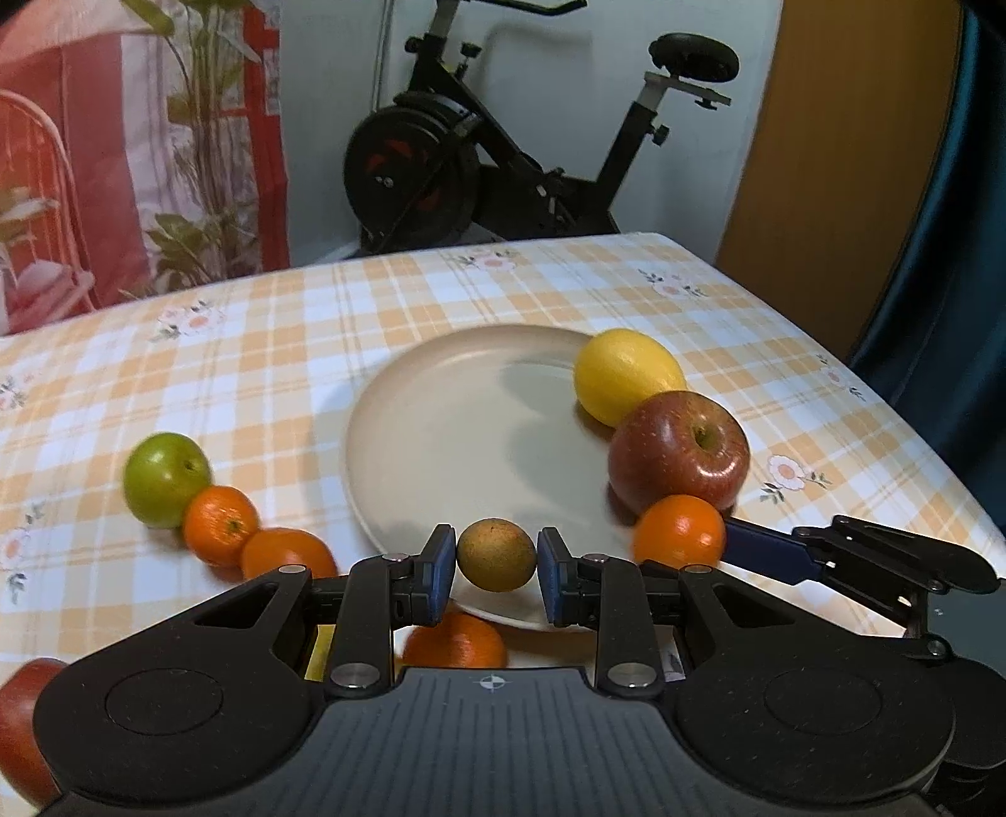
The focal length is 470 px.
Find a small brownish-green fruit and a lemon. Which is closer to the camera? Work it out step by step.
Small brownish-green fruit: pixel (497, 557), depth: about 14.3 cm
Lemon: pixel (623, 367), depth: about 23.0 cm
Comparison: 14.3 < 23.0
Closer: small brownish-green fruit
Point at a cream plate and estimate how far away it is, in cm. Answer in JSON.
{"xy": [473, 427], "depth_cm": 25.3}
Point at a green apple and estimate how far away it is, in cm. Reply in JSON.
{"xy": [165, 472], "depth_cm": 16.9}
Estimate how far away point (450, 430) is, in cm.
24.9
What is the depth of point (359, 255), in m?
1.40
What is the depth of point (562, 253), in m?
0.45
